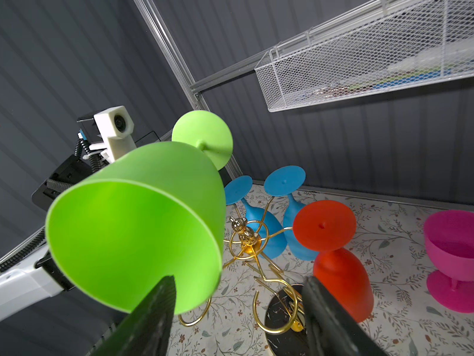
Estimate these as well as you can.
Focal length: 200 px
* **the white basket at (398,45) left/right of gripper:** right
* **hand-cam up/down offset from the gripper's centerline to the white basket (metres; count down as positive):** -0.117
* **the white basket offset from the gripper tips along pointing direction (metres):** 0.316
